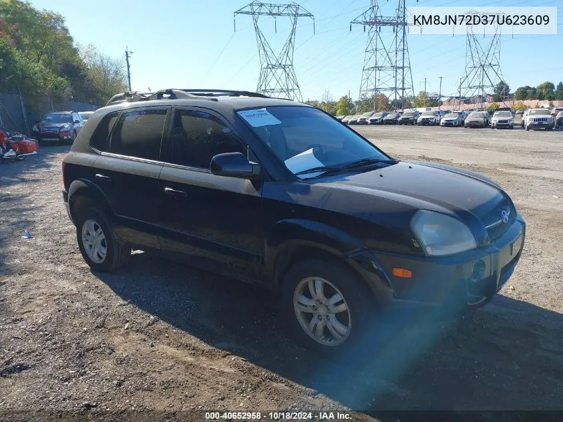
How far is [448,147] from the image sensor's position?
68.4 feet

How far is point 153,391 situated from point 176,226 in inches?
60.1

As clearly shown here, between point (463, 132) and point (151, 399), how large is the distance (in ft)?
116

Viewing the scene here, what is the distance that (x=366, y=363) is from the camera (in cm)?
337

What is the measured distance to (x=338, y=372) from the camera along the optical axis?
328cm

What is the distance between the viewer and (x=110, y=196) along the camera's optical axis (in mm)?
4785

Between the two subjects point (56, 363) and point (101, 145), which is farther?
point (101, 145)

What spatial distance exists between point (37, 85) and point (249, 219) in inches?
1170

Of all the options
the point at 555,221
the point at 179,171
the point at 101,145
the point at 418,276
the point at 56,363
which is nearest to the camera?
the point at 418,276

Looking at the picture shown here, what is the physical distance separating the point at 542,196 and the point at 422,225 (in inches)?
286

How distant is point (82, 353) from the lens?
11.7 feet

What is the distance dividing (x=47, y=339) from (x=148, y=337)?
812 mm

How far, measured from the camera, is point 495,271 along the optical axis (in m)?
3.10

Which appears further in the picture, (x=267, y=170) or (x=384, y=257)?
(x=267, y=170)

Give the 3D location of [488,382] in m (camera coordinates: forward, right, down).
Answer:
(3.08, 1.36, 1.13)

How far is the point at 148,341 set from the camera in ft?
12.3

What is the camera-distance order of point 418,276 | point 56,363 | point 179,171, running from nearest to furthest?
point 418,276
point 56,363
point 179,171

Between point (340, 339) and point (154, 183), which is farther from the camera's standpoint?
point (154, 183)

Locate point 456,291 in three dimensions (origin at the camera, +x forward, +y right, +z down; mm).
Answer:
(2893, 1077, 493)

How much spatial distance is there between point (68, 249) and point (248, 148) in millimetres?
3649

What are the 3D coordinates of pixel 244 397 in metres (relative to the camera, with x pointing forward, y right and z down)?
(3.00, -0.24, 1.19)

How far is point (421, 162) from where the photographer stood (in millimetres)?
4680

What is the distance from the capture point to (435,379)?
3.14 meters
